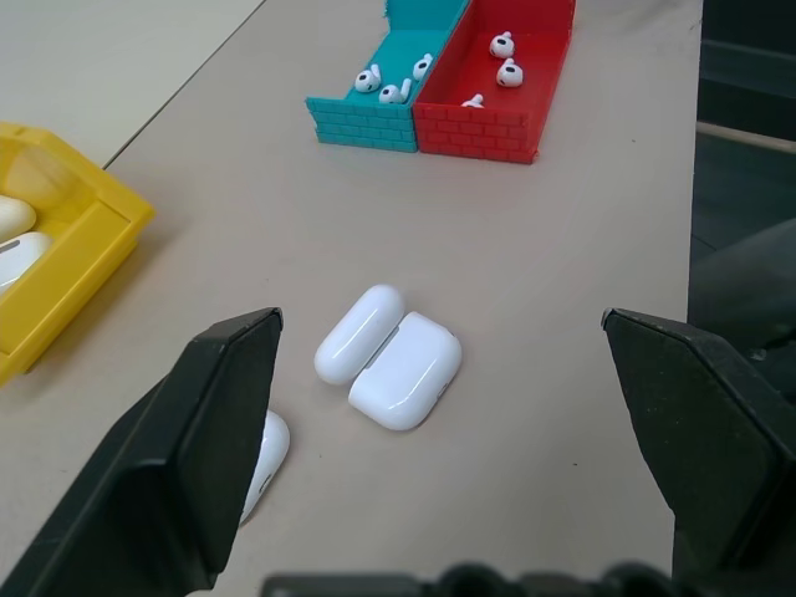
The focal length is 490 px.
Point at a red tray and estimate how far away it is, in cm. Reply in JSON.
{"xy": [501, 131], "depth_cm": 27.2}
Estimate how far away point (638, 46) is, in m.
0.329
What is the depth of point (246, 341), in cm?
8.1
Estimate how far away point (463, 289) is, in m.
0.241
